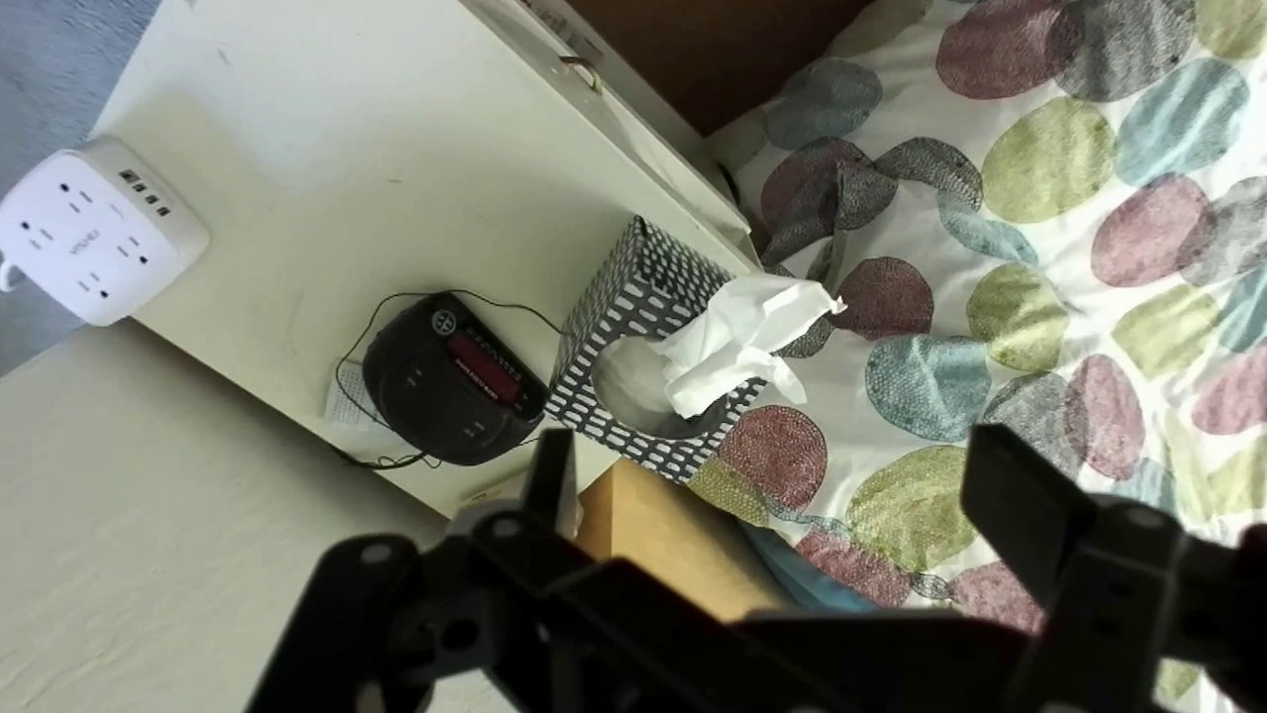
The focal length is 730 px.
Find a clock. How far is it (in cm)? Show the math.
Location: (445, 387)
Endpoints: (386, 325), (511, 449)
Size in pixels = sqrt((511 - 386)^2 + (449 - 325)^2) = 176 px
Physical size ≈ 13.6 cm
Depth = focal length * physical size / size in pixels = 730 * 13.6 / 176 = 56.4 cm
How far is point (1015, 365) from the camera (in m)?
0.714
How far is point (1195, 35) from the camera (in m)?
0.726
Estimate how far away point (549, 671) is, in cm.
10.1
